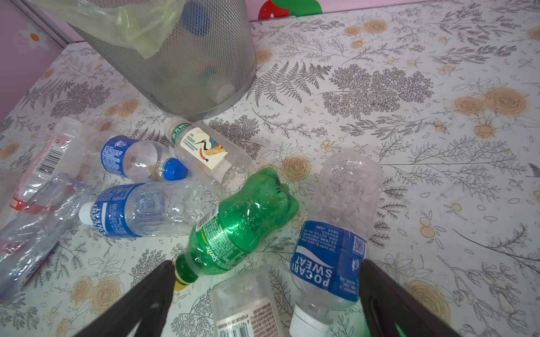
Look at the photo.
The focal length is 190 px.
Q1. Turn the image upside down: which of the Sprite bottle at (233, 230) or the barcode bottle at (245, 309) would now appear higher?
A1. the barcode bottle

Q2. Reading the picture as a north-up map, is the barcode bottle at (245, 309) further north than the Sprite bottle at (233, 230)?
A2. no

